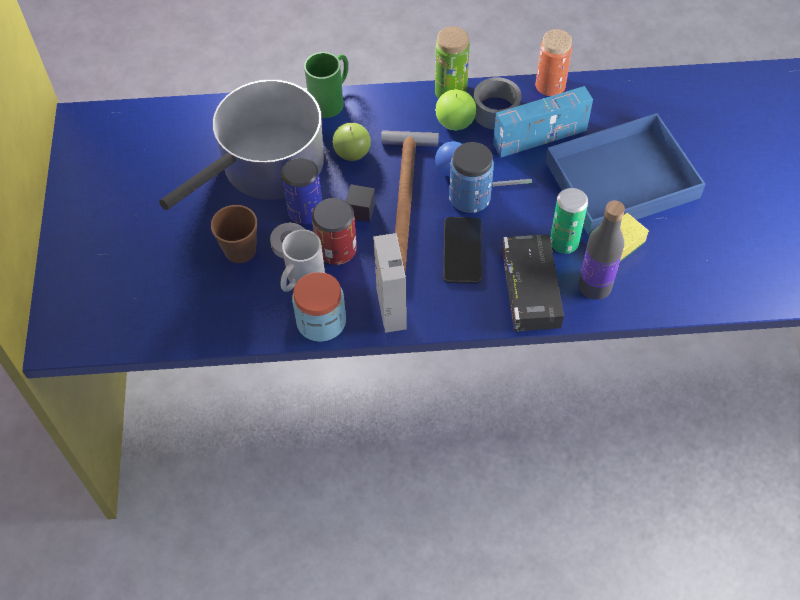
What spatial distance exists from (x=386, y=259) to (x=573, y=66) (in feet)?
5.244

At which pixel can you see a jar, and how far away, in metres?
(319,306), 1.799 metres

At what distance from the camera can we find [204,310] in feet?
6.279

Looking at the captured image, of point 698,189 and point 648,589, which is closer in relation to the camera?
point 698,189

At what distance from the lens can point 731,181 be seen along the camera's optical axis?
6.725 ft

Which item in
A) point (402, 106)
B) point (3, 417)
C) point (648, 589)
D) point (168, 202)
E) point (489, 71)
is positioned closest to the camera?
point (168, 202)

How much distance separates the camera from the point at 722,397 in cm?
257.4

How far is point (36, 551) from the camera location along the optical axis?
7.863 ft

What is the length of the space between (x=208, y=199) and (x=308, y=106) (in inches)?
10.23

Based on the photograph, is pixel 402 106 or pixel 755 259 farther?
pixel 402 106

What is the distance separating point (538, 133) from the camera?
6.784 ft

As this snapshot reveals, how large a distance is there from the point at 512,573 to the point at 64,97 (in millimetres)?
1849

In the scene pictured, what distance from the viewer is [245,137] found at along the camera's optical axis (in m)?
2.117

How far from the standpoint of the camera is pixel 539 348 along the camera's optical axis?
8.698ft

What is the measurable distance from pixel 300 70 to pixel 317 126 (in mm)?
1141

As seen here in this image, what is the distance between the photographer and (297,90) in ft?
6.711

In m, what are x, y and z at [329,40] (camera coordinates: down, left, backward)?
(-0.772, 0.210, -3.212)

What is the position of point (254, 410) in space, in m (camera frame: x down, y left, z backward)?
(0.263, 0.347, -2.572)
